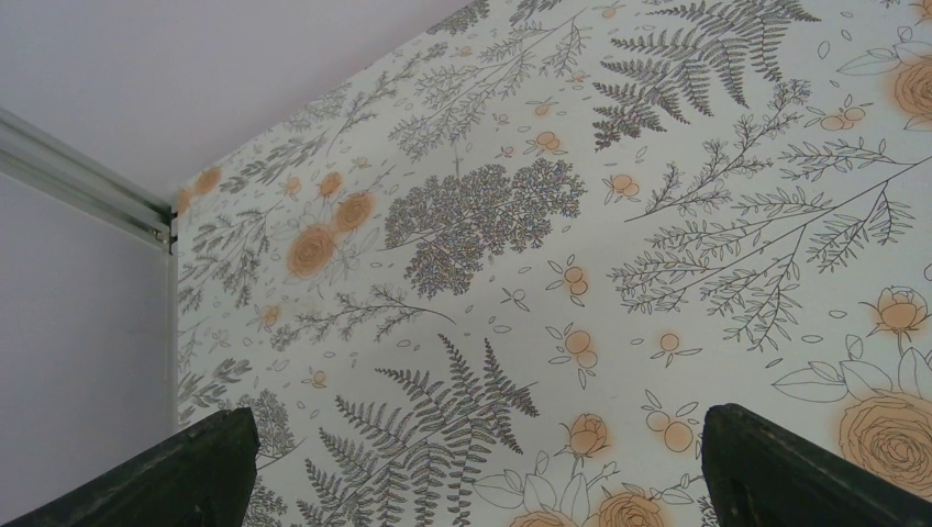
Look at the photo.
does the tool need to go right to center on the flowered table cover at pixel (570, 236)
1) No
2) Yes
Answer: 2)
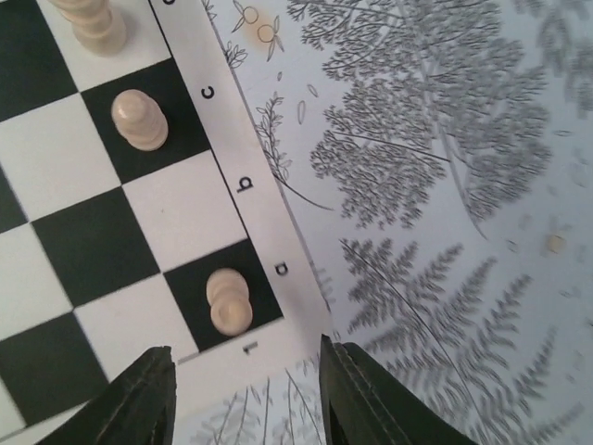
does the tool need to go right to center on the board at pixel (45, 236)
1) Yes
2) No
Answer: 2)
